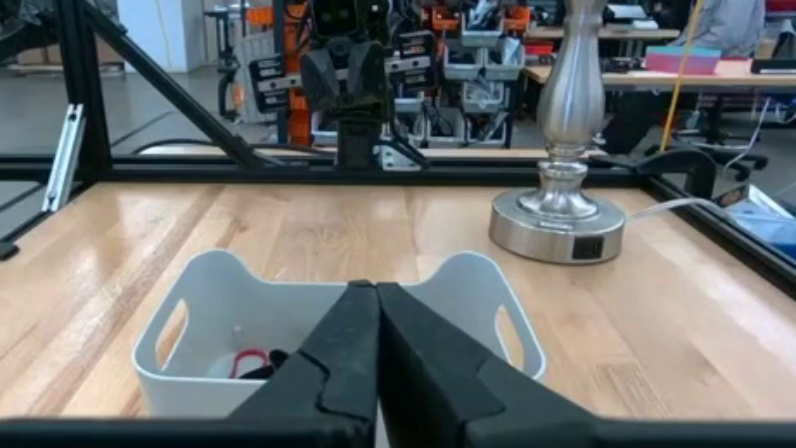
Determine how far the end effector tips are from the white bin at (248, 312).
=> Distance is 266 mm.
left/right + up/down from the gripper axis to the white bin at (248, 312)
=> It's 56 mm left and 136 mm down in the gripper's frame.
